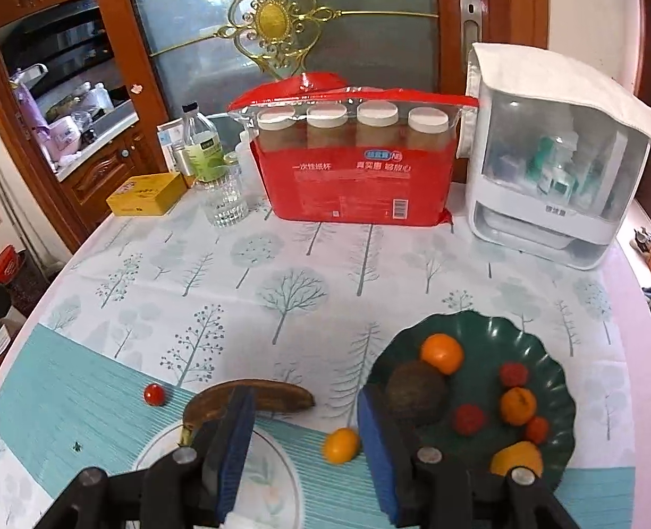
The range from the camera to the brown banana at (275, 395) is 11.8 inches.
Measured point to point, the cherry tomato at (154, 393) and the small orange fruit at (340, 446) are 8.7 inches apart.
Depth-wise, of the white lidded cabinet at (554, 177) and the yellow box at (148, 196), the nearer is the white lidded cabinet.
Straight-line distance, the yellow box at (148, 196) to the dark green wavy plate at (546, 368): 29.0 inches.
The real-world distance between the brown banana at (275, 395) and the white lidded cabinet at (554, 177) is approximately 17.5 inches.
